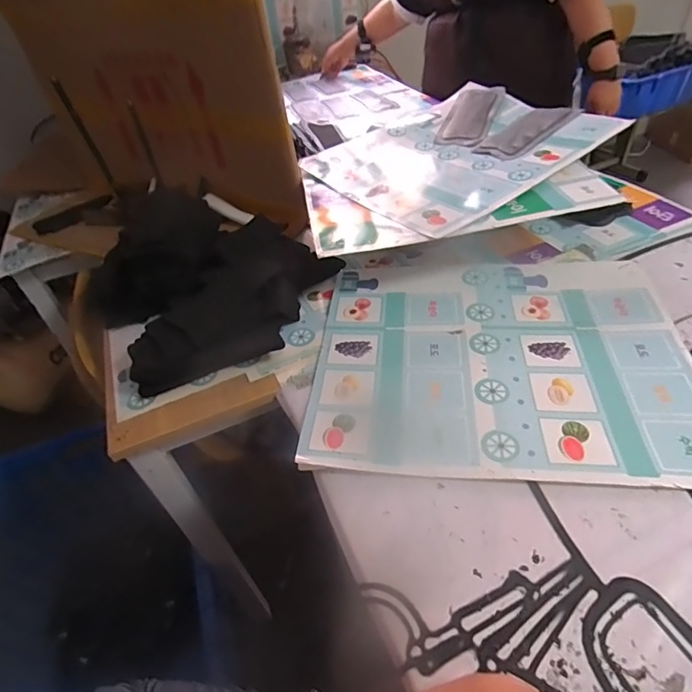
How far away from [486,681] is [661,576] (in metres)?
0.198

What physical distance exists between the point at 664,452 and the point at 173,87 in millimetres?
954

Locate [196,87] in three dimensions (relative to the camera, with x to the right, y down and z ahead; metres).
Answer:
(-0.266, -0.460, 0.815)

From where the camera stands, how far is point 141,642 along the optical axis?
997 mm

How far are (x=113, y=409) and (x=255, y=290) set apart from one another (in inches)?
9.80

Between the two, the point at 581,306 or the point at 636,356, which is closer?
the point at 636,356

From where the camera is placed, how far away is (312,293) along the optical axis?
75.5 cm

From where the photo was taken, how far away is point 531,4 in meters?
1.176

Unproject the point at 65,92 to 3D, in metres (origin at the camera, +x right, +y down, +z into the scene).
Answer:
(-0.531, -0.479, 0.864)

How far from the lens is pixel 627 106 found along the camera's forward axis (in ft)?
6.568

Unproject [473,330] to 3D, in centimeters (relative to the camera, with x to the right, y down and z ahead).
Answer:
(18.0, -2.2, 64.5)

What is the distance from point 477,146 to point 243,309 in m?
0.549

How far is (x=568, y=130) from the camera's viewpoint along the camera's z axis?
836mm

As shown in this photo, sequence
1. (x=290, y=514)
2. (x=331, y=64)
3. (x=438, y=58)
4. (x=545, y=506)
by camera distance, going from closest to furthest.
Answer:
1. (x=545, y=506)
2. (x=290, y=514)
3. (x=438, y=58)
4. (x=331, y=64)

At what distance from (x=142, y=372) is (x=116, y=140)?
0.582 meters

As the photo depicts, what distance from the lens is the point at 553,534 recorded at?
1.442 ft

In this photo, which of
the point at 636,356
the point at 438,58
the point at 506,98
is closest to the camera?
the point at 636,356

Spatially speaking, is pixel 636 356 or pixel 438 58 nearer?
pixel 636 356

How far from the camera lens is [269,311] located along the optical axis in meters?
0.653

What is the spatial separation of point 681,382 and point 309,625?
104.8cm

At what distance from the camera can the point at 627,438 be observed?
1.661 feet

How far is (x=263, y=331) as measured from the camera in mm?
644

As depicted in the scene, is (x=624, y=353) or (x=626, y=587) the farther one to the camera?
(x=624, y=353)
